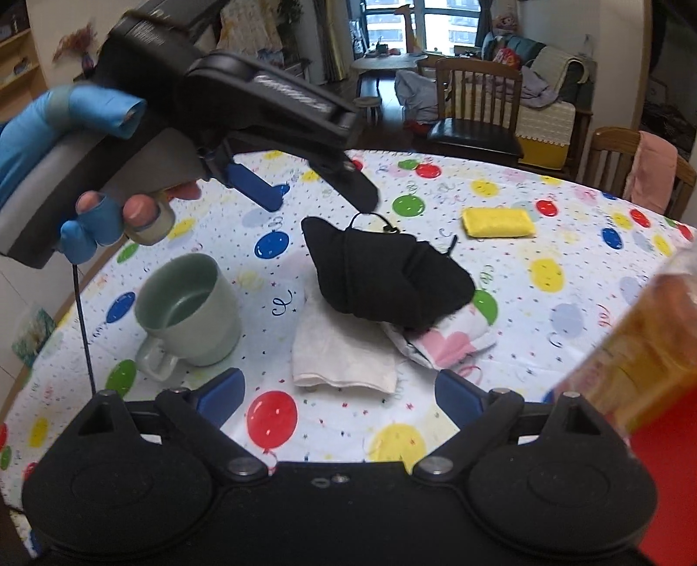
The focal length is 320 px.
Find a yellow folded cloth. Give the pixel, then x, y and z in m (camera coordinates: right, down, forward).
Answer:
(499, 222), at (0.177, -0.084, 0.335)

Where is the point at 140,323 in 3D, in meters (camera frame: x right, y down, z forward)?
(-0.159, 0.021, 0.219)

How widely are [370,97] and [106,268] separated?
294.7 cm

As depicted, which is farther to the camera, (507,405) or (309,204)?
(309,204)

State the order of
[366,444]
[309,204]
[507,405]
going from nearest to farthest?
[507,405], [366,444], [309,204]

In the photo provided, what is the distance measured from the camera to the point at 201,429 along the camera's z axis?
65 mm

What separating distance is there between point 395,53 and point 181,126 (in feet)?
13.283

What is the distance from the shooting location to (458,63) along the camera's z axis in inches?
47.51

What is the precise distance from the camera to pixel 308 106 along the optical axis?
0.124 meters

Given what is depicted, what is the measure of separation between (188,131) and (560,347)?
1.060 feet

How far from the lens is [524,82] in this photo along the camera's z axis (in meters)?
1.220

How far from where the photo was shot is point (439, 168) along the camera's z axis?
1.508 feet

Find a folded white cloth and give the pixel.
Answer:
(344, 353)

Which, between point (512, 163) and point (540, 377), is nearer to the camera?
point (540, 377)

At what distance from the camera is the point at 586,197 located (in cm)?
38.1

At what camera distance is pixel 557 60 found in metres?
1.180

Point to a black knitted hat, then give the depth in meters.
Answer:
(384, 274), 0.243 meters

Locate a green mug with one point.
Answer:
[187,305]

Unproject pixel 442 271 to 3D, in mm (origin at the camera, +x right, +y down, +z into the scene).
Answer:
(82, -21, 261)

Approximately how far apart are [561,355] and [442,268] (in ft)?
0.445

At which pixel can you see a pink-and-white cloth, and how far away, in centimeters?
[444,344], 23.4 centimeters

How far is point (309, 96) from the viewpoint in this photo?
0.409 ft

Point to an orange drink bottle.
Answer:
(645, 348)
